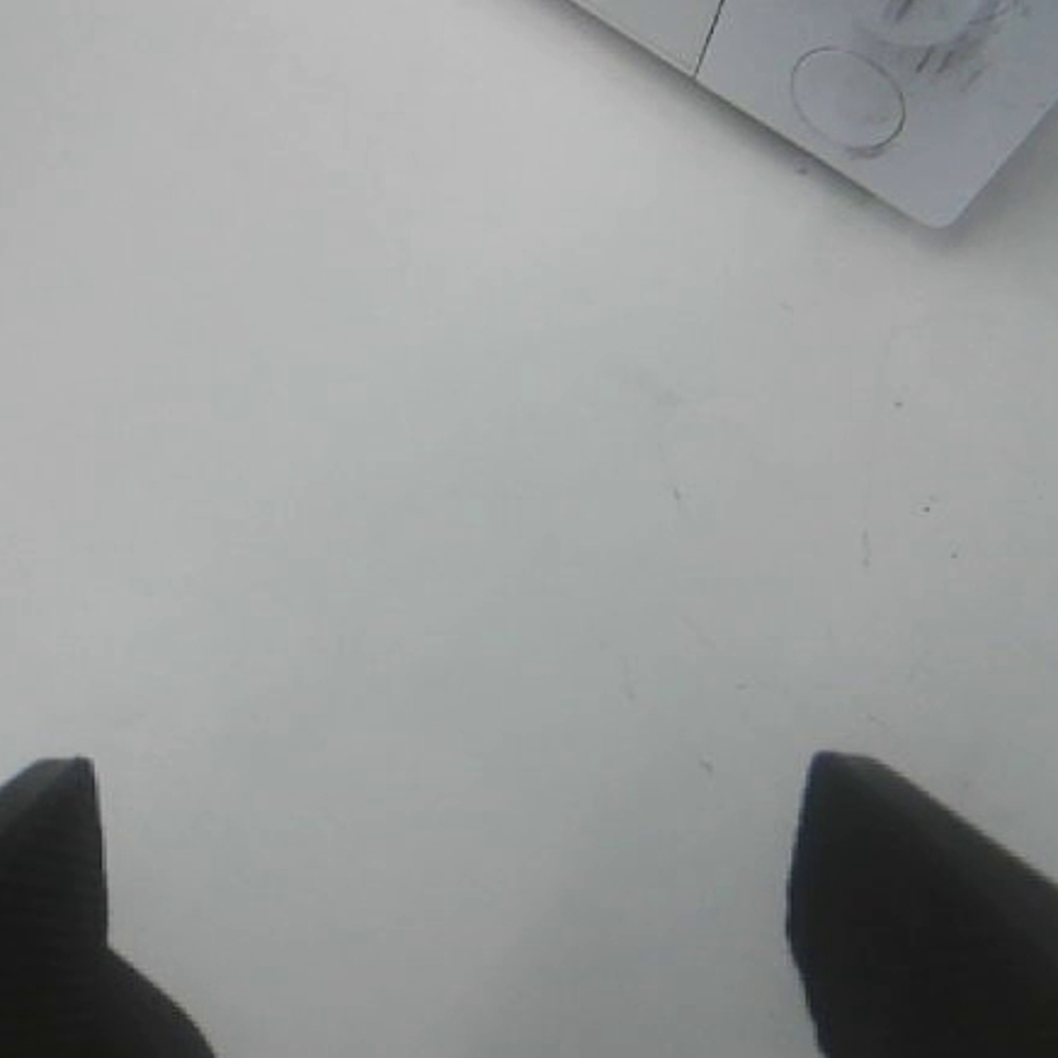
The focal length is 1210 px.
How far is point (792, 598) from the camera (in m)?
0.368
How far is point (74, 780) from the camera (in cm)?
11.6
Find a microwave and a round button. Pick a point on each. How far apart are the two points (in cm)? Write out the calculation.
Microwave: at (911, 90), depth ~ 34.2 cm
Round button: at (845, 98), depth ~ 35.9 cm
Difference across the image ~ 1.3 cm
Depth difference = 35.9 - 34.2 = 1.7 cm
Total distance = sqrt(difference across the image**2 + depth difference**2) = sqrt(1.3**2 + 1.7**2) = 2.1 cm
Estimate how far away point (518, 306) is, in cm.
39.2
